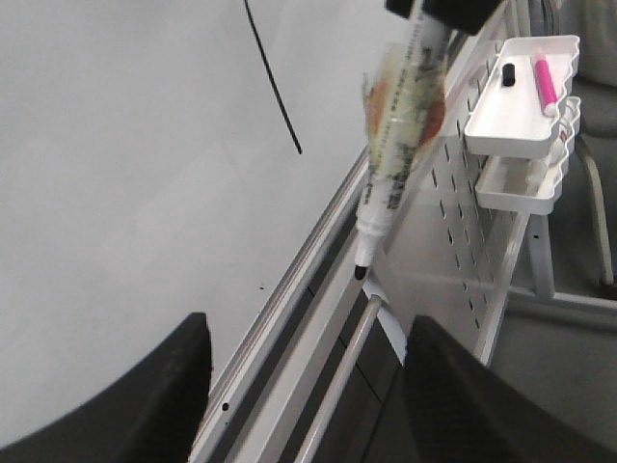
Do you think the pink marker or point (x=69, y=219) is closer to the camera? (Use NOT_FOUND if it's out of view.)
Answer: point (x=69, y=219)
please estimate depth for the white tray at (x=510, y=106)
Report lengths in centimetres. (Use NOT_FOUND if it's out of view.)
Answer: 54.0 cm
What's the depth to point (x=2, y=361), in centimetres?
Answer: 20.6 cm
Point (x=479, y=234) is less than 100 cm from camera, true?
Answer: yep
